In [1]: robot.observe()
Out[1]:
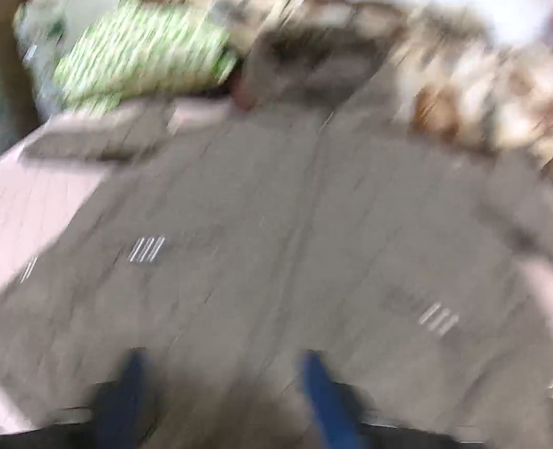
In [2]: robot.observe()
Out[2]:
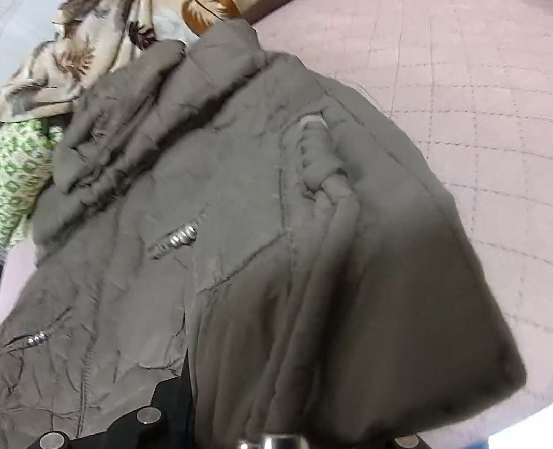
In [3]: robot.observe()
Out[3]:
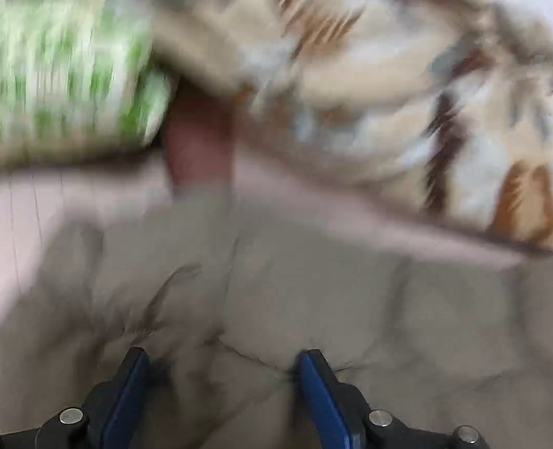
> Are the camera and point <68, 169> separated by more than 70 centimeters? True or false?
False
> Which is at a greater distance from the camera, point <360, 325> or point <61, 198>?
Farther: point <61, 198>
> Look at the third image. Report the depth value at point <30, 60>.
That's 20.5 centimeters.
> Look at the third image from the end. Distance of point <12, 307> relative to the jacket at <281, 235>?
I get 26.0 centimeters.
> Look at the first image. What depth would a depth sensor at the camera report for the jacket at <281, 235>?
It's about 29.6 centimeters away.
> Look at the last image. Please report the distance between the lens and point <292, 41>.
Somewhere near 27.5 centimeters.
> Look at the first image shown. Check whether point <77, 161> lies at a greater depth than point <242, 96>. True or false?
False
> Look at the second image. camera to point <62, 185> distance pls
39.7 centimeters or so.
